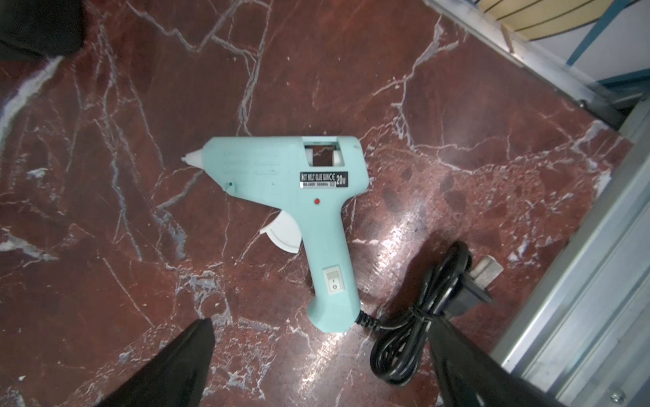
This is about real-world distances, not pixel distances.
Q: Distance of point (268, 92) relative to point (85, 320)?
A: 21.1 cm.
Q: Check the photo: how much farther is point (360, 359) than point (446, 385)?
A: 8.8 cm.
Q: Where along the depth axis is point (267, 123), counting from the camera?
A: 15.6 cm.
